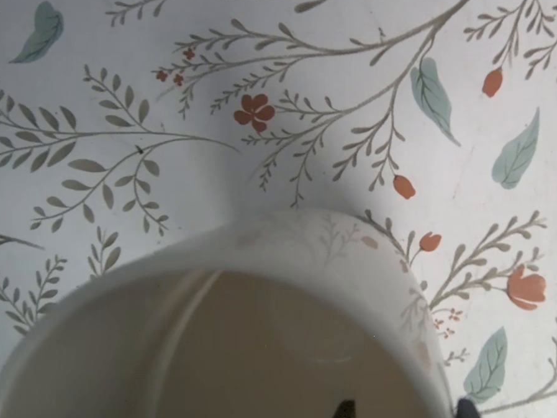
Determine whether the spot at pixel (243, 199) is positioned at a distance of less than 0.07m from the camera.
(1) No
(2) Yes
(1)
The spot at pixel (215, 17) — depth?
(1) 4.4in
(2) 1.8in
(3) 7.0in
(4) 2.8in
(3)
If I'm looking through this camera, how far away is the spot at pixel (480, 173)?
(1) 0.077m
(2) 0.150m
(2)
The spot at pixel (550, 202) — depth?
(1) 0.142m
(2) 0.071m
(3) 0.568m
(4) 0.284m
(1)
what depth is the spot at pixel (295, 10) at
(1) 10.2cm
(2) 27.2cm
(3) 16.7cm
(3)
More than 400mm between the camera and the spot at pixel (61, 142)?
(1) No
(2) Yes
(1)
